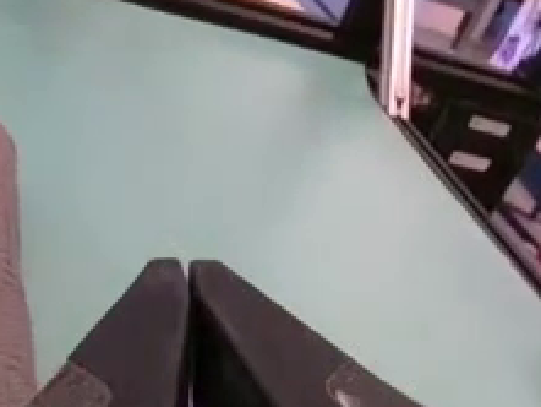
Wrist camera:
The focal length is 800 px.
Question: Need depth of the surface at (42, 371) from the camera. Write numbers in words.
Answer: three hundred eighteen millimetres

Question: Estimate the extra distance from the camera to the surface at (246, 118) compared with the surface at (135, 383). Write numbers in words.
Answer: five hundred forty-three millimetres

Question: What's the depth to the surface at (77, 310)? Write numbers in words.
Answer: three hundred fifty-eight millimetres

Question: Say the depth of the surface at (473, 305). Write numbers in words.
Answer: five hundred two millimetres

Question: how far the surface at (361, 126) from the surface at (130, 45)
Write numbers in words.
Answer: two hundred six millimetres

Question: Between the surface at (473, 305) and the surface at (135, 383), what's the distance? Write numbers in words.
Answer: four hundred fifty-three millimetres

Question: What depth does the camera see the surface at (130, 45) at? Write numbers in words.
Answer: six hundred fifty-eight millimetres

